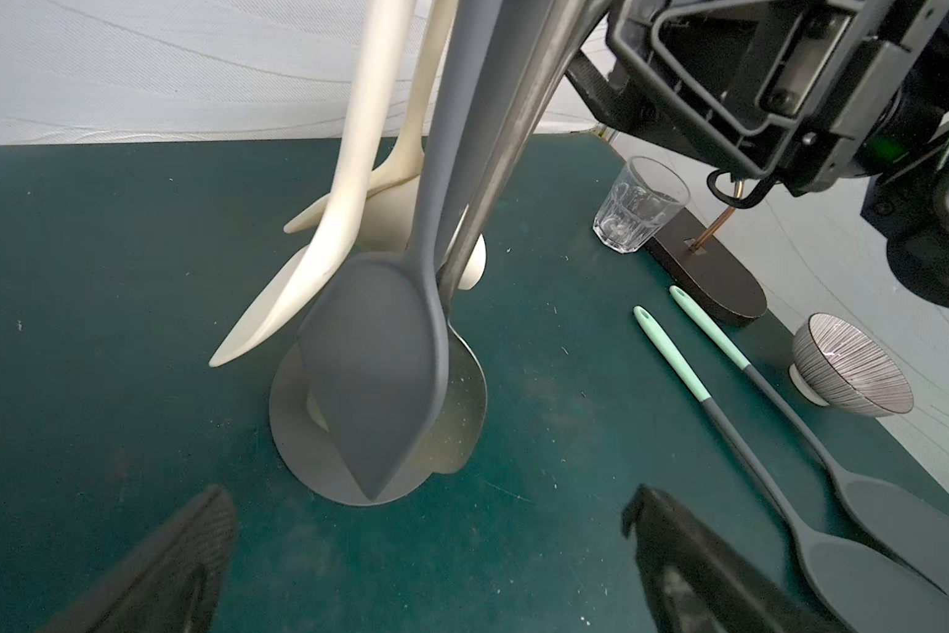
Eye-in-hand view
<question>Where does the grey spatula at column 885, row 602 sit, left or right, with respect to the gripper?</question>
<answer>right</answer>
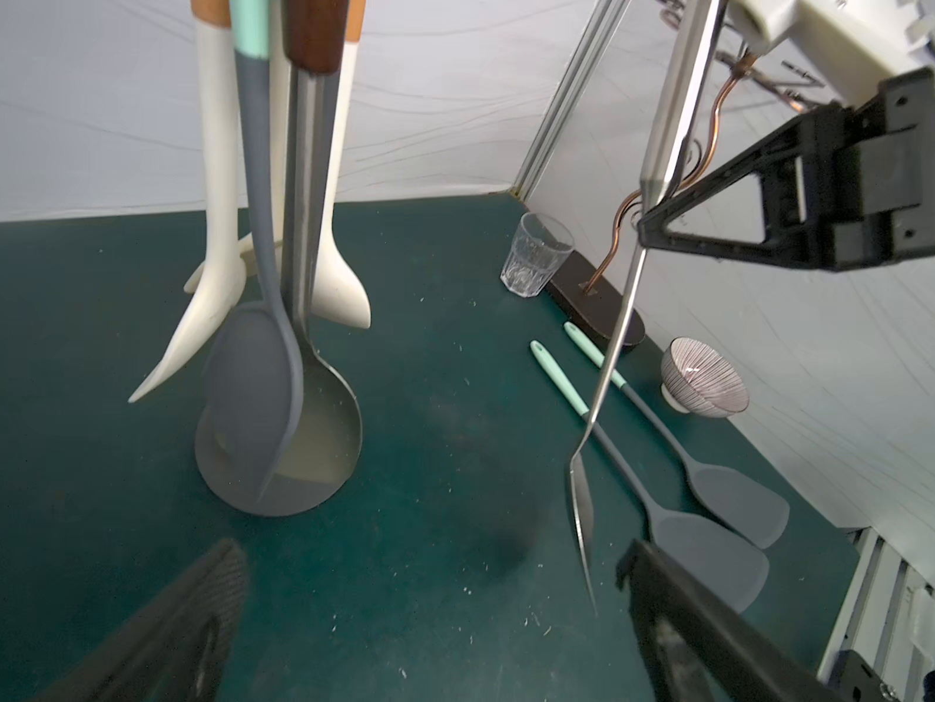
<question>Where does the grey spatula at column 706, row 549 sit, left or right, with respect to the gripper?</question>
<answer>right</answer>
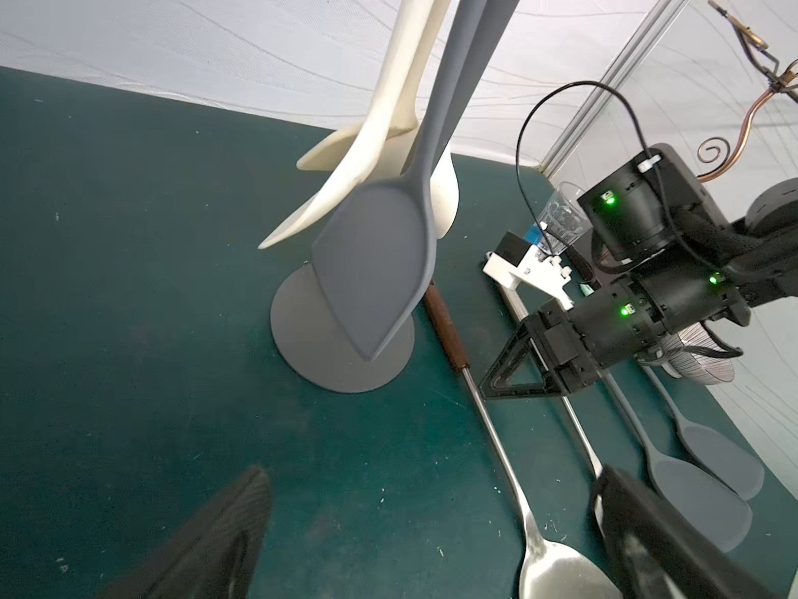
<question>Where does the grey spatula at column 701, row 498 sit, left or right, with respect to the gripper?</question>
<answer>right</answer>
